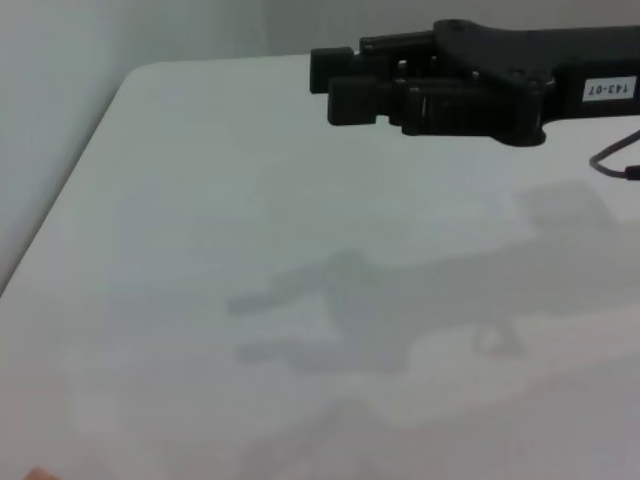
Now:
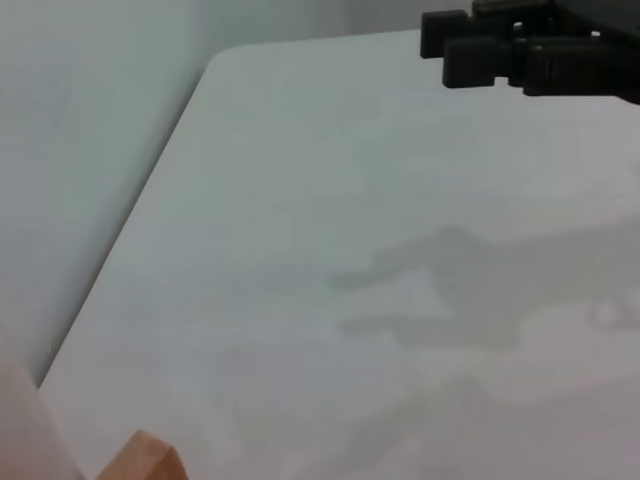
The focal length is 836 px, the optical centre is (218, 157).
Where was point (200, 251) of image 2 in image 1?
[104, 273]
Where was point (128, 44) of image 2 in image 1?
[38, 63]
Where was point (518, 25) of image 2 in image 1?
[402, 63]
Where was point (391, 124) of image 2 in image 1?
[297, 149]
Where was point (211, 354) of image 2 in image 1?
[110, 378]
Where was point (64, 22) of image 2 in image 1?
out of view
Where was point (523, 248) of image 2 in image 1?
[414, 273]
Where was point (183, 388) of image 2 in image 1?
[80, 413]
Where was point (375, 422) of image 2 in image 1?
[266, 446]
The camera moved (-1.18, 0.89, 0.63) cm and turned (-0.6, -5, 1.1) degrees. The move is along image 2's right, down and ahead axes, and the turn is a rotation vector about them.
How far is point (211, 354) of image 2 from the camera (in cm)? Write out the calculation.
Same point in image 1: (110, 378)
Lens distortion: small
Without the rotation = (110, 378) rotated by (0.6, 5, -1.1) degrees = (188, 368)
Disparity in x = 188 - 211 = -23 px
Pixels from centre = 188 - 218 = -30 px
Depth = (focal length * move right - pixels from centre * move ahead) / disparity = (836 * (-1.18) - (-30) * 0.63) / (-23) = (-986.48 - (-18.9)) / (-23) = -967.58 / (-23) = 42.1 cm
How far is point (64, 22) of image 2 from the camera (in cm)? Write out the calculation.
Same point in image 1: out of view, so can't triangulate
Depth by eye: about 49.0 cm
